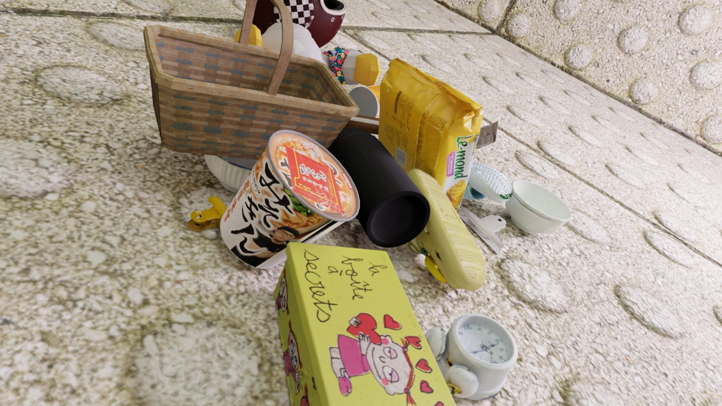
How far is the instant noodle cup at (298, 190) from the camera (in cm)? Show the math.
Edges: (326, 148), (253, 267)
True size across the view ≈ 15.5 cm
Size in pixels = √((326 - 253)² + (267 - 148)²) = 140 px
Focal length ≈ 520 px
Depth = focal length × true size / size in pixels = 520 × 15.5 / 140 = 57.6 cm
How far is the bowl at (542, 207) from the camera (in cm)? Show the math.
Edges: (506, 207), (567, 207)
True size across the view ≈ 11.0 cm
Size in pixels = 567 - 506 = 61 px
Depth = focal length × true size / size in pixels = 520 × 11.0 / 61 = 93.8 cm
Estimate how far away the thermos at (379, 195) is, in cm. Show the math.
Edges: (336, 138), (413, 239)
True size across the view ≈ 17.4 cm
Size in pixels = √((413 - 336)² + (239 - 138)²) = 127 px
Depth = focal length × true size / size in pixels = 520 × 17.4 / 127 = 71.2 cm
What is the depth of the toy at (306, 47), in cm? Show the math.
Edges: (251, 25), (378, 78)
True size across the view ≈ 25.8 cm
Size in pixels = √((378 - 251)² + (78 - 25)²) = 138 px
Depth = focal length × true size / size in pixels = 520 × 25.8 / 138 = 97.2 cm
